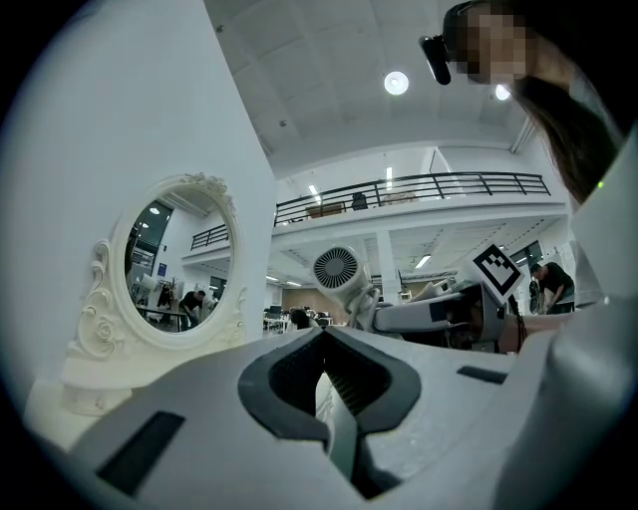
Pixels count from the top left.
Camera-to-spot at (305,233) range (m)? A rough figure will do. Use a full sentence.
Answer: The estimated depth of the spot at (305,233) from the camera is 3.1 m.
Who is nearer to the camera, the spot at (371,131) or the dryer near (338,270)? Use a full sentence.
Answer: Between the spot at (371,131) and the dryer near (338,270), the lens is nearest to the dryer near (338,270).
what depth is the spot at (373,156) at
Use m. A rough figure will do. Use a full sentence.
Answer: The distance from the camera to the spot at (373,156) comes out to 4.1 m.
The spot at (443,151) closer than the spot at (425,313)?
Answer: No
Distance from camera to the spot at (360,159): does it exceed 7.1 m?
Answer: No
